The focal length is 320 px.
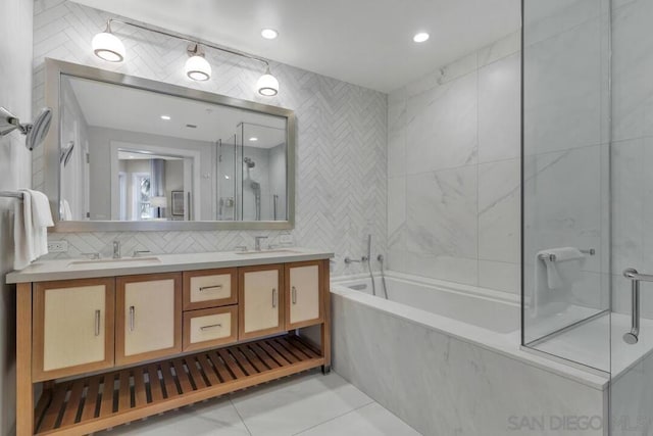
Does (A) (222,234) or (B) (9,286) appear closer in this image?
(B) (9,286)

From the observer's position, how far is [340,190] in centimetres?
311

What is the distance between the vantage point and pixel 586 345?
1.30 meters

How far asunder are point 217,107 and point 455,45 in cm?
196

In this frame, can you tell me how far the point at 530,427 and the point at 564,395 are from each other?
213 millimetres

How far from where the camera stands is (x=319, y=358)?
7.51ft

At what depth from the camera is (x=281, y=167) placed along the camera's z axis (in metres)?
2.78

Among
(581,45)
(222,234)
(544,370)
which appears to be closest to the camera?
(544,370)

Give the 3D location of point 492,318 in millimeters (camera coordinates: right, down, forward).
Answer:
(1249, 753, 2387)

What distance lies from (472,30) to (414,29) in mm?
433

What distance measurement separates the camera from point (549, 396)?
1.20 m

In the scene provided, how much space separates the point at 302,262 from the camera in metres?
2.25

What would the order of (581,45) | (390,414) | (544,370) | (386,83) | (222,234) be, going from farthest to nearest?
(386,83) → (222,234) → (390,414) → (581,45) → (544,370)

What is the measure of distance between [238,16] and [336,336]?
236 cm

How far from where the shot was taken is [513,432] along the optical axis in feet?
4.26

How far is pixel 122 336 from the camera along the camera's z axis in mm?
1643

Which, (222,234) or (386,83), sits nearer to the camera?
(222,234)

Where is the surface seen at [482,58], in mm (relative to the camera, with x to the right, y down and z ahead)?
(1263, -1292, 2572)

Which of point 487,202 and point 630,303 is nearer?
point 630,303

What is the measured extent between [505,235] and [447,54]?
1574 mm

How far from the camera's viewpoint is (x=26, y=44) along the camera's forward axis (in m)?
1.77

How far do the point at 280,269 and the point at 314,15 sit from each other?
1739 millimetres

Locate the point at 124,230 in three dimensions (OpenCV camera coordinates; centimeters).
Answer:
(-136, 8, 214)
